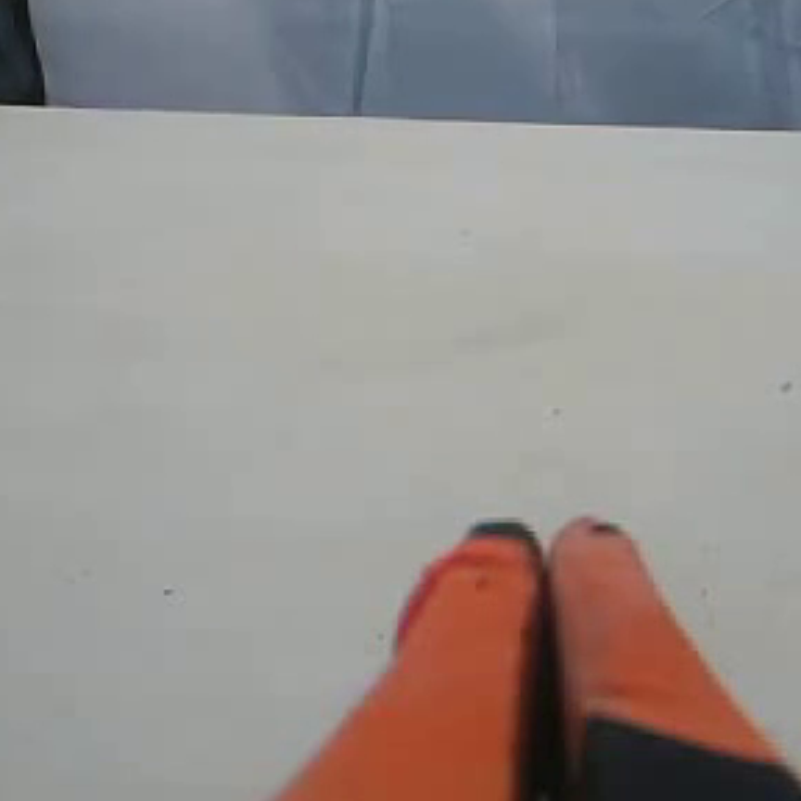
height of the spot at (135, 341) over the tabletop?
Around 0.0 inches
